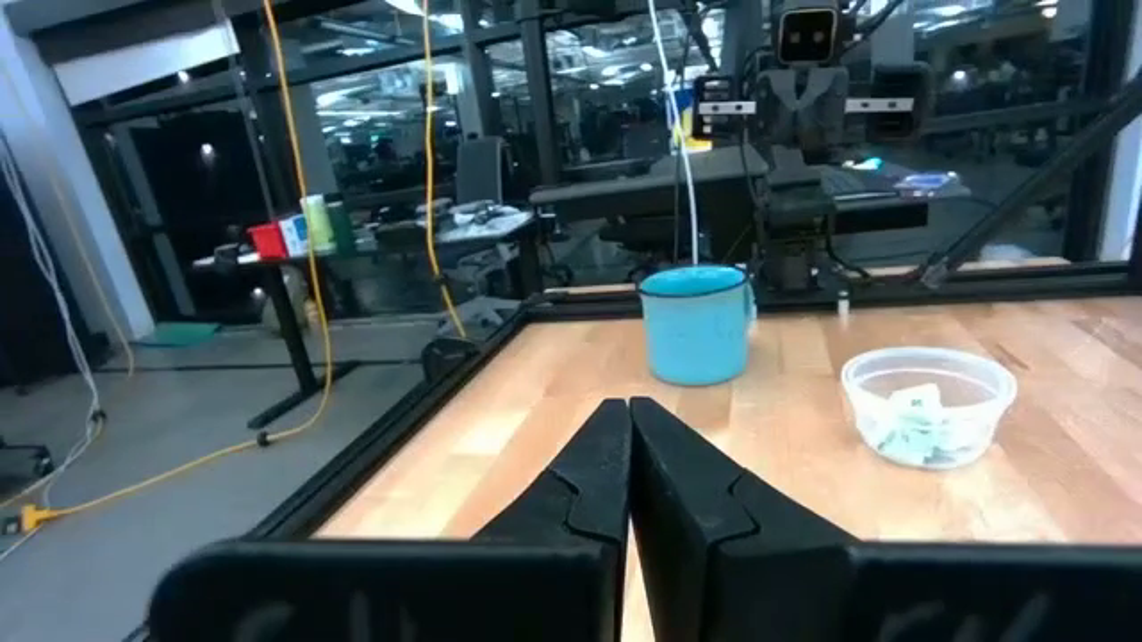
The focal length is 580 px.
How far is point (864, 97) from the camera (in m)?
0.472
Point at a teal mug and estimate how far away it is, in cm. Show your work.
Position in the image: (696, 325)
Edge pixels: (645, 324), (750, 324)
Apparent size = 750 - 645 = 105 px
True size ≈ 10.2 cm
Distance = focal length × true size / apparent size = 580 × 10.2 / 105 = 56.3 cm
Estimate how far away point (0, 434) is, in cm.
281.2
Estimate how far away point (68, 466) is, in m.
2.497
